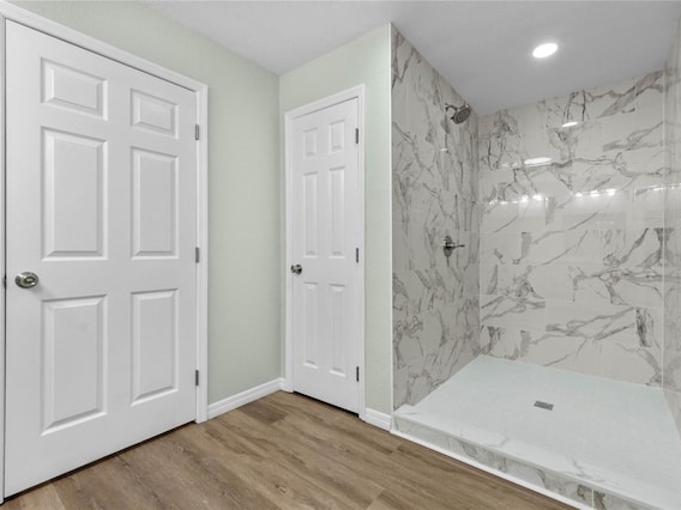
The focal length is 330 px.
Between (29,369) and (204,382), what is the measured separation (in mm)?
861

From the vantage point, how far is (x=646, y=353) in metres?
2.48

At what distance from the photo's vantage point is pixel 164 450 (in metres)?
1.85

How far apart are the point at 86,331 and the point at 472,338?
298 cm

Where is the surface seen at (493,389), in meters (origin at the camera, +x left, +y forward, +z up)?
(-1.18, 2.48, -1.04)

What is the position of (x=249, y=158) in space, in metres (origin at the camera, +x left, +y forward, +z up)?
(0.66, 2.46, 0.71)

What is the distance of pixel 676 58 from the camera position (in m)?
1.94

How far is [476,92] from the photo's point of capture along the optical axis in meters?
2.84

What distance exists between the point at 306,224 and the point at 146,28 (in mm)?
1481

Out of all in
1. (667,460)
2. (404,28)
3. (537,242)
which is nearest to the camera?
(667,460)

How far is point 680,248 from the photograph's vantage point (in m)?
1.83

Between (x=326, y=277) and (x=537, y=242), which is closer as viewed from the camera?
(x=326, y=277)

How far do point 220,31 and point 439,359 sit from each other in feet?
9.09

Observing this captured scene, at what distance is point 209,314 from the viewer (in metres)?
2.21

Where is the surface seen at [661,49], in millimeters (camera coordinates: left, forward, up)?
(-2196, 2157, 1406)

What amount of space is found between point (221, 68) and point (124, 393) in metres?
2.11

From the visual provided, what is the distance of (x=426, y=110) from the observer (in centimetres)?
239

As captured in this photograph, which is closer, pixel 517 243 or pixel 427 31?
pixel 427 31

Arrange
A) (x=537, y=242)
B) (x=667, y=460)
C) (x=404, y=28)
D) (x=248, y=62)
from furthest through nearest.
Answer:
(x=537, y=242) → (x=248, y=62) → (x=404, y=28) → (x=667, y=460)

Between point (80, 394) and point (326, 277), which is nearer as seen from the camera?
point (80, 394)

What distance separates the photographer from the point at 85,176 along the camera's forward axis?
1.72 metres

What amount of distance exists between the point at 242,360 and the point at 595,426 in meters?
2.31

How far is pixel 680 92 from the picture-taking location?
183cm
